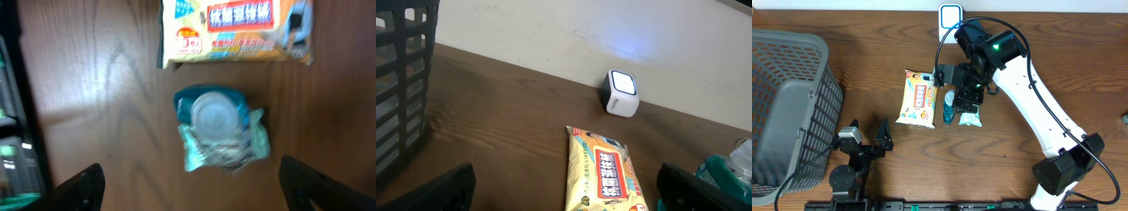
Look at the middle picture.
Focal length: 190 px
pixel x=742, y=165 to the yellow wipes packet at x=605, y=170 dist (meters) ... 0.16
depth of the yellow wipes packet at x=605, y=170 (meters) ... 0.28
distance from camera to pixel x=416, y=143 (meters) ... 0.25
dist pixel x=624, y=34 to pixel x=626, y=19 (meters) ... 0.04
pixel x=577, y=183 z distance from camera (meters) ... 0.26
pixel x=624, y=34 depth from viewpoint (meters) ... 0.55
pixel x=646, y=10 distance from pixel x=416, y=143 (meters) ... 0.59
